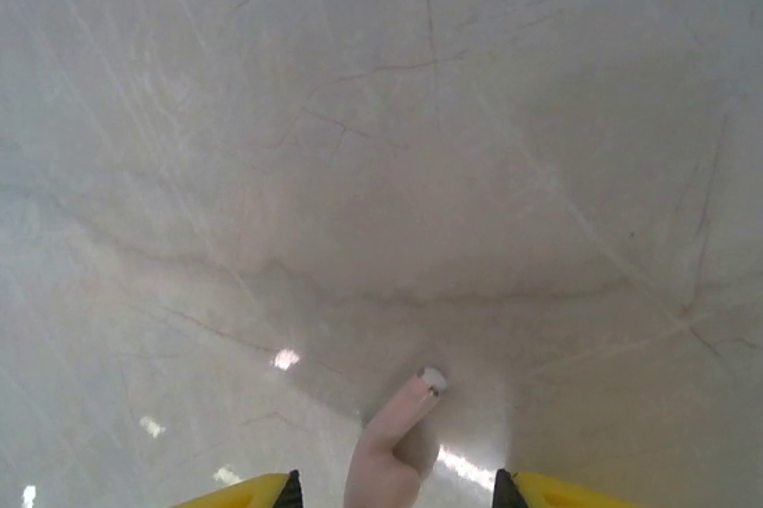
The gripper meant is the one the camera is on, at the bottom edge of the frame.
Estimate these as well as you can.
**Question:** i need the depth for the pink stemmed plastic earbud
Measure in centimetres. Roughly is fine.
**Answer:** Close to 10 centimeters.

